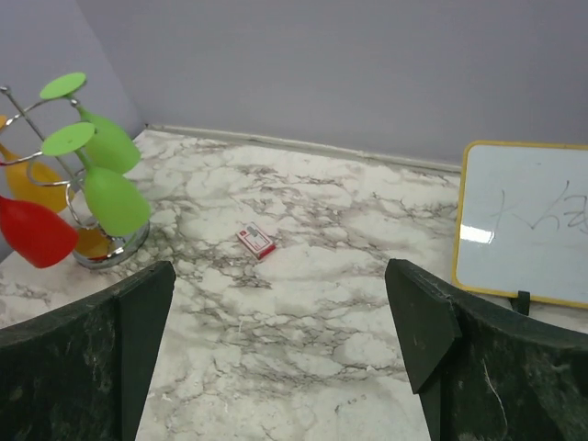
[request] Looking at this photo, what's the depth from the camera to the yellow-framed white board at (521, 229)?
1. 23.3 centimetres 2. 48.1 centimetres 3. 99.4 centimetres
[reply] 2. 48.1 centimetres
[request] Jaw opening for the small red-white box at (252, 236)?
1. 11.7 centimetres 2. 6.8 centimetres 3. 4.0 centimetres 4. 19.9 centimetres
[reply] 3. 4.0 centimetres
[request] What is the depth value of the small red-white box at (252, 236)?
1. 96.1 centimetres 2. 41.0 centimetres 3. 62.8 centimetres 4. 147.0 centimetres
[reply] 3. 62.8 centimetres
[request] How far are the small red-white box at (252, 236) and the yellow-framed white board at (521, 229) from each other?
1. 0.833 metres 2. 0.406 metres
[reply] 2. 0.406 metres
